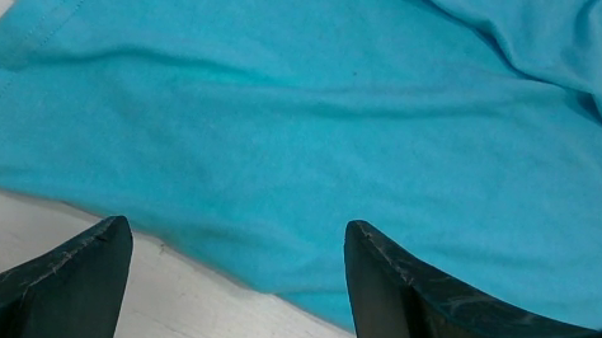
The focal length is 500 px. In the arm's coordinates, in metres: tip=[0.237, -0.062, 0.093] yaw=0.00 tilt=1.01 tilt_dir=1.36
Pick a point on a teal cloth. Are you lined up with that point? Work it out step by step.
Teal cloth: pixel (244, 61)
Spot straight below the gripper: (188, 227)
Gap right in the image ≈ 0.026 m
Gap up in the image ≈ 0.078 m
Image right, in the arm's axes = (cos(yaw), sin(yaw)) = (cos(0.00), sin(0.00)) = (1.000, 0.000)
Image up, in the arm's axes = (-sin(yaw), cos(yaw)) = (0.000, 1.000)
Move = gap right × image right + gap up × image up = 0.026 × (1.000, 0.000) + 0.078 × (0.000, 1.000) = (0.026, 0.078) m
Target = tip + move = (0.237, -0.062) + (0.026, 0.078) = (0.263, 0.016) m
Distance to move = √(0.026² + 0.078²) = 0.082 m
Lined up (within 0.02 m)? 0.082 ≥ 0.02, so no
